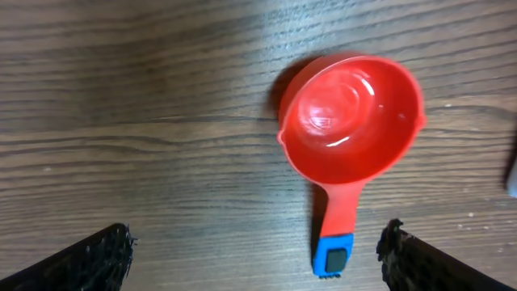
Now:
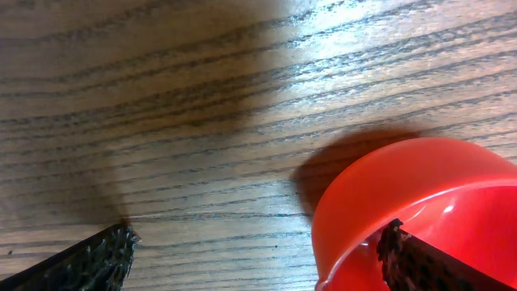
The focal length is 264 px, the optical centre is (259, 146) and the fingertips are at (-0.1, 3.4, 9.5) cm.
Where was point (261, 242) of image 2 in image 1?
[248, 141]
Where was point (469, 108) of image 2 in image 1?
[378, 43]
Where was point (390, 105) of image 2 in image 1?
[326, 40]
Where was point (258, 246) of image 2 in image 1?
[246, 144]
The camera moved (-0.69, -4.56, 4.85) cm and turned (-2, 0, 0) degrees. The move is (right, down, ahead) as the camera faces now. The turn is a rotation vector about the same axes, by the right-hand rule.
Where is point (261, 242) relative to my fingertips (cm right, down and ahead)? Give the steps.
Match in image 1: (248, 141)
Lens distortion: small
With the camera's turn undone = (248, 141) rotated by (2, 0, 0) degrees = (248, 132)
Disparity in y = 132 − 242 = -110 px
Pixels from centre = 132 − 146 = -14 px
Depth = (focal length × move down − pixels from centre × move ahead) / disparity = (264 × (-4.56) − (-14) × 4.85) / (-110) = (-1203.84 − (-67.9)) / (-110) = -1135.94 / (-110) = 10.3 cm
Right of the camera = (x − centre x) × depth / focal length = (261 − 259) × 10.3 / 264 = 0.1 cm
Down from the camera = (y − centre y) × depth / focal length = (242 − 146) × 10.3 / 264 = 3.7 cm
From the fingertips = (right, down, depth) − fingertips = (0.1, 3.7, 10.3) − (-0.1, 3.4, 9.5) = (0.2, 0.3, 0.8) cm
Would closing now pinch that exact spot? maybe
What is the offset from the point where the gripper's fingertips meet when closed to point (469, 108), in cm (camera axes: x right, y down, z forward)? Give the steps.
Match in image 1: (378, 43)
Lens distortion: small
With the camera's turn undone = (378, 43) rotated by (2, 0, 0) degrees = (380, 32)
Disparity in x = 380 − 469 = -89 px
Pixels from centre = 380 − 259 = 121 px
Depth = (focal length × move right − pixels from centre × move ahead) / disparity = (264 × (-0.69) − 121 × 4.85) / (-89) = (-182.16 − 586.85) / (-89) = -769.01 / (-89) = 8.6 cm
Right of the camera = (x − centre x) × depth / focal length = (469 − 259) × 8.6 / 264 = 6.8 cm
Down from the camera = (y − centre y) × depth / focal length = (108 − 146) × 8.6 / 264 = -1.2 cm
From the fingertips = (right, down, depth) − fingertips = (6.8, -1.2, 8.6) − (-0.1, 3.4, 9.5) = (6.9, -4.6, -0.9) cm
Would closing now pinch that exact spot? no
